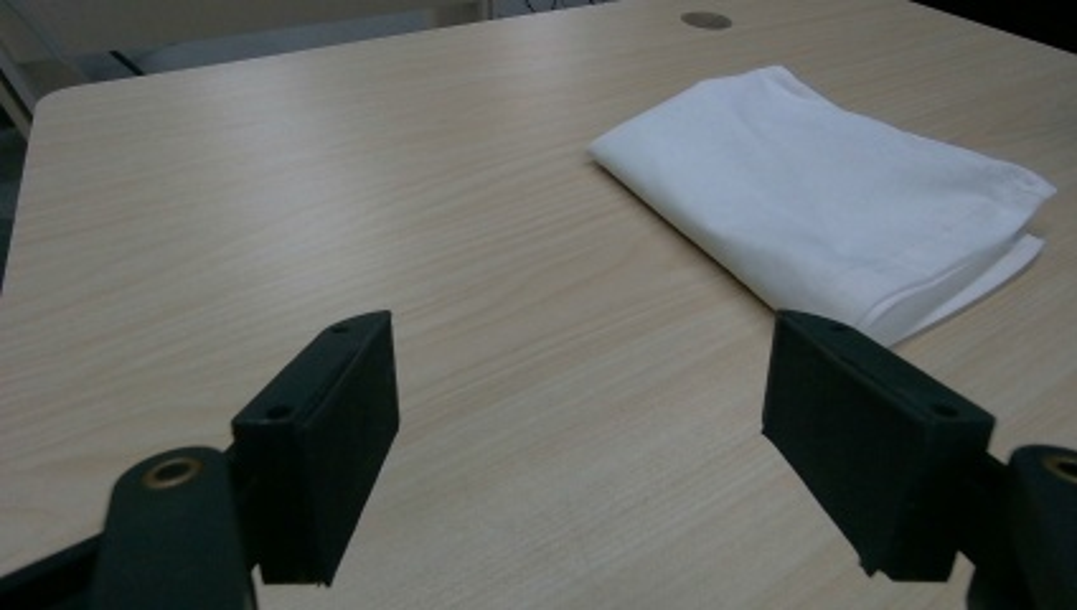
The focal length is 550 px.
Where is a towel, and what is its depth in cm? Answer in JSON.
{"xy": [826, 196], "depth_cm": 28.9}
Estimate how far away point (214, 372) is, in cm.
22.2
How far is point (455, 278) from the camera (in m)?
0.266
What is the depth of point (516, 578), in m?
0.172
